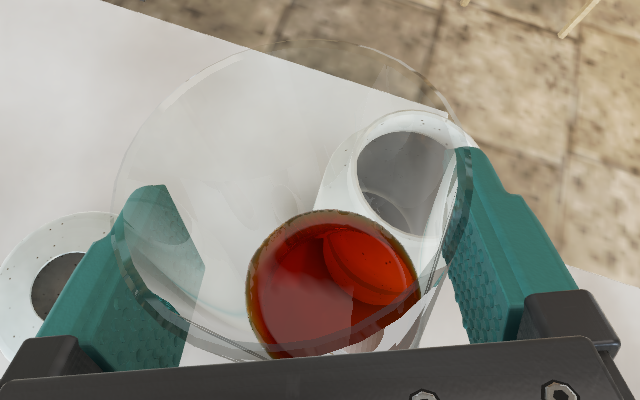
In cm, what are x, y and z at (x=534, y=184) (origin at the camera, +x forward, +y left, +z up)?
(142.4, -72.6, 5.2)

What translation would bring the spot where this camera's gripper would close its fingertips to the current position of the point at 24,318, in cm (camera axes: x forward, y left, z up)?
(20.7, 23.5, -9.1)

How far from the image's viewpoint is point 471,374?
0.060 m

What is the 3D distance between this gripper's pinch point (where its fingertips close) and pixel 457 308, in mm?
582

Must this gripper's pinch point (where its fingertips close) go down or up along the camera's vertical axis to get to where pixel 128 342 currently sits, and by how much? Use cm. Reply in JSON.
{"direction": "down", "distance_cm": 2.8}

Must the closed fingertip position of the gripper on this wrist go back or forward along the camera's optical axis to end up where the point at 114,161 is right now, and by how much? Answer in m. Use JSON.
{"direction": "forward", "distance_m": 0.345}

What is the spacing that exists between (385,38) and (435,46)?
0.191 meters

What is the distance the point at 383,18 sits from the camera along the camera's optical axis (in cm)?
158.3

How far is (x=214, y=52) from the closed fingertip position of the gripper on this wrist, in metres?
0.469

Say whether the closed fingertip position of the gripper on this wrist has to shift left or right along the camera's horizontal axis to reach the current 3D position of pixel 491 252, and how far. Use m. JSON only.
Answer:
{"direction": "right", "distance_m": 0.038}

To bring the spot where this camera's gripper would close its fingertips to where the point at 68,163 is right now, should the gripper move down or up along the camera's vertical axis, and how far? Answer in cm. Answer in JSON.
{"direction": "up", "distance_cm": 4.5}

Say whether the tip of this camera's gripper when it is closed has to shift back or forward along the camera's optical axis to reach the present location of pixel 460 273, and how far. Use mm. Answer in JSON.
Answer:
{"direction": "back", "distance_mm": 20}

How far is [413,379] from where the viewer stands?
6.1cm

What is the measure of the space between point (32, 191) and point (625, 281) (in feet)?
5.213

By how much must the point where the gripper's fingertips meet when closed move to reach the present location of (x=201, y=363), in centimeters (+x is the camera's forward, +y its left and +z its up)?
(28.7, 11.5, -15.8)

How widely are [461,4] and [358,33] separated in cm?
43.4

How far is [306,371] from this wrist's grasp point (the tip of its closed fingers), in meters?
0.070

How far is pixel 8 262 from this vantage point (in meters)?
0.355

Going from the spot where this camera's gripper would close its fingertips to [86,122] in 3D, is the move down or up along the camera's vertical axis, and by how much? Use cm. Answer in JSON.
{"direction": "up", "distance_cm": 9.4}

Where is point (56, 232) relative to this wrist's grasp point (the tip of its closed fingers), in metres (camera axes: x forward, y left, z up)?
(0.235, 0.226, -0.024)
